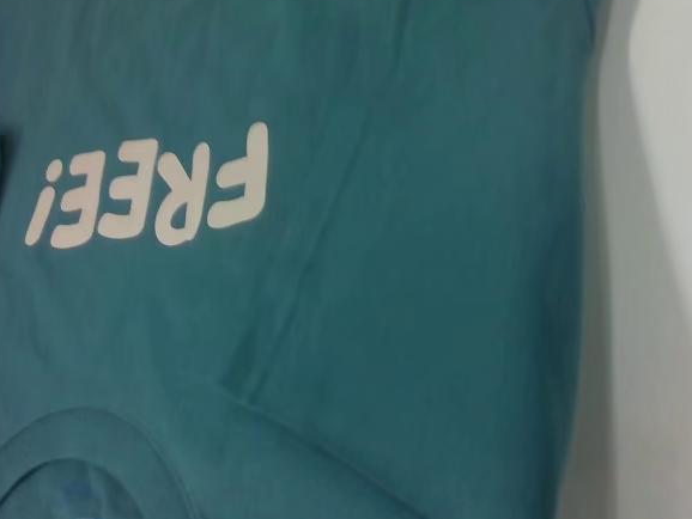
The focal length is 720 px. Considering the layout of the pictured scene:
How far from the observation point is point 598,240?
0.234 meters

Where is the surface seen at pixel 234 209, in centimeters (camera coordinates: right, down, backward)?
(-5.1, -2.3, -32.9)

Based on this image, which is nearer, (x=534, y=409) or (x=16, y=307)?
(x=534, y=409)

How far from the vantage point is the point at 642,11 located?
24.6cm

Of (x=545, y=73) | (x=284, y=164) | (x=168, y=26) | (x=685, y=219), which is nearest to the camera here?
(x=685, y=219)

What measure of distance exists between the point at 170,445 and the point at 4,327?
160 millimetres

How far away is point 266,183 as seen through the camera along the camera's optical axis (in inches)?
12.69

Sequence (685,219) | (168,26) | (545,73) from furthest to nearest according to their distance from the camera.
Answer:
(168,26) → (545,73) → (685,219)

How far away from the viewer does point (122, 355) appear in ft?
1.133

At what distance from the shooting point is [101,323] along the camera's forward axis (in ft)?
1.188

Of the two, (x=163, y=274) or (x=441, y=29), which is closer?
(x=441, y=29)

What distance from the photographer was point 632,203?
23.1 centimetres

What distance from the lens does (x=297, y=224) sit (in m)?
0.304

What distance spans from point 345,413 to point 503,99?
0.127m

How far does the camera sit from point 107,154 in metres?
0.397

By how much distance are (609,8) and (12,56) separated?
1.292 feet

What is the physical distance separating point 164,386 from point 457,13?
0.654 feet

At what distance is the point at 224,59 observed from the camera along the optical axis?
36.3 centimetres

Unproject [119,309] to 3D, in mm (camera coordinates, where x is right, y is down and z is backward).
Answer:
(-111, 24, -357)

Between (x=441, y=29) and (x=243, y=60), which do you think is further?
(x=243, y=60)

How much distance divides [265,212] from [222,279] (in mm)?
36

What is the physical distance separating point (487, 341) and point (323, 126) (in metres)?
0.125

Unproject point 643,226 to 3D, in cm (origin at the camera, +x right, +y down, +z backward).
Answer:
(9.2, -1.0, -22.7)
